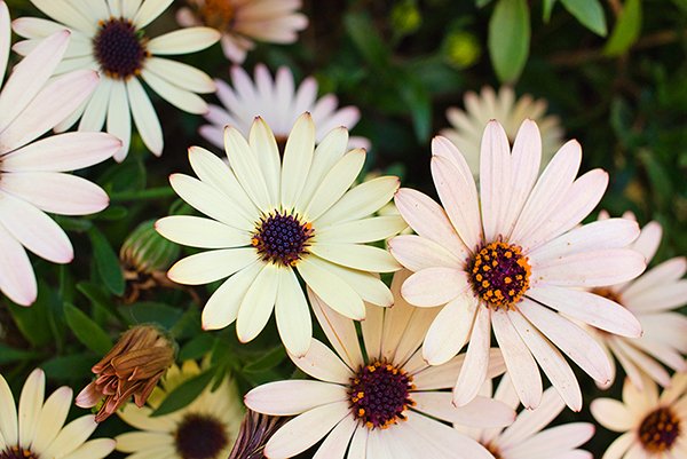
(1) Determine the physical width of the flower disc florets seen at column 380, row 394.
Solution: 0.6 inches.
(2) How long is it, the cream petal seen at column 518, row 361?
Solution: 0.9 inches.
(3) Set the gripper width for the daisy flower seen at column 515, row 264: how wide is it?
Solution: 2.6 inches.
